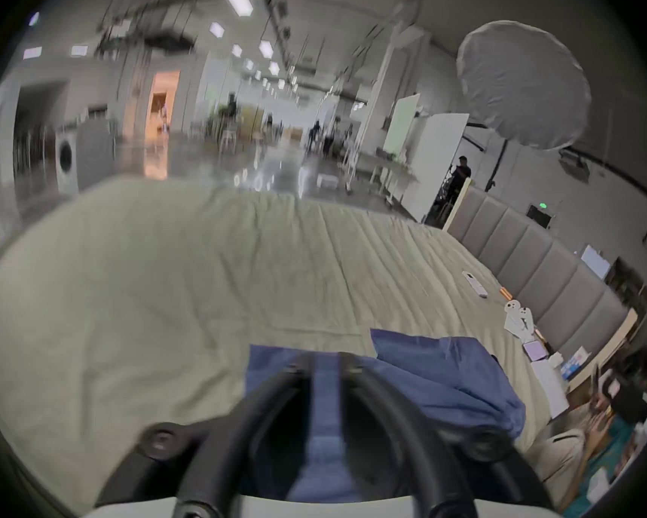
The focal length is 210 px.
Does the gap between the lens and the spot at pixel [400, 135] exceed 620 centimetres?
no
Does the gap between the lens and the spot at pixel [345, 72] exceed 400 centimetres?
yes
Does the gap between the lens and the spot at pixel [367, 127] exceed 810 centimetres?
no
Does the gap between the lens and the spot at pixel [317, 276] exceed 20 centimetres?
yes
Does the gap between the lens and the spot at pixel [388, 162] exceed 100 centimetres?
yes
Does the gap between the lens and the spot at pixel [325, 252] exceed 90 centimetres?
no
